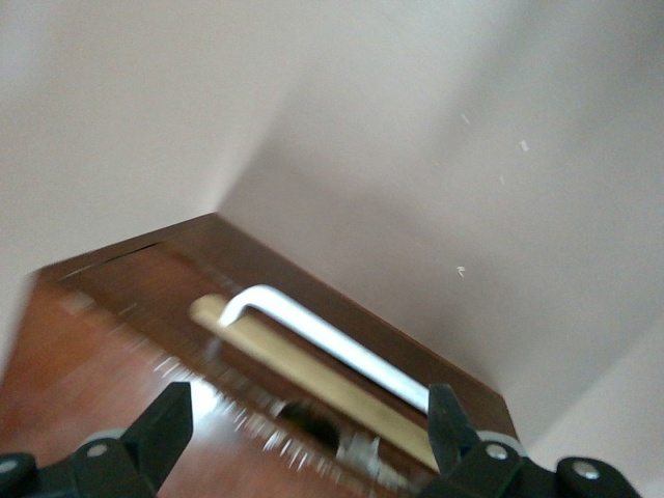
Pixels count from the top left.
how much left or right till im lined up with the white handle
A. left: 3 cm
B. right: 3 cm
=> A
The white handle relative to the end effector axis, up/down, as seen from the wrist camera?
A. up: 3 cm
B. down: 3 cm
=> A
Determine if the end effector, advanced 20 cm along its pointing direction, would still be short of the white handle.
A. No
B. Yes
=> A
